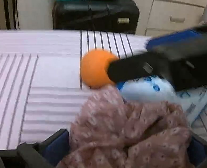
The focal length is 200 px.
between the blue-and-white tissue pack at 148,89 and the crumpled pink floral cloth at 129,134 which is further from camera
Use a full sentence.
Depth comparison of the blue-and-white tissue pack at 148,89 and the crumpled pink floral cloth at 129,134: the farther is the blue-and-white tissue pack.
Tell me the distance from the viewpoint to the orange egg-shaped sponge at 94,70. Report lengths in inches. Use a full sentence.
The orange egg-shaped sponge at 94,70 appears at a camera distance of 7.5 inches.
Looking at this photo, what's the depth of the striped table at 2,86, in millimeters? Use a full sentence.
The distance between the lens and the striped table at 2,86 is 191 millimeters.
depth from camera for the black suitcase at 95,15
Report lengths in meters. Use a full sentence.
From where the picture was taken, the black suitcase at 95,15 is about 0.723 meters away.
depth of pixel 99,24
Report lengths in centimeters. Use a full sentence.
In camera coordinates, pixel 99,24 has a depth of 75.1 centimeters.
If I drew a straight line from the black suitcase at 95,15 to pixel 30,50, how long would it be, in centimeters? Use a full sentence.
Measured point to point, the black suitcase at 95,15 and pixel 30,50 are 53.0 centimeters apart.
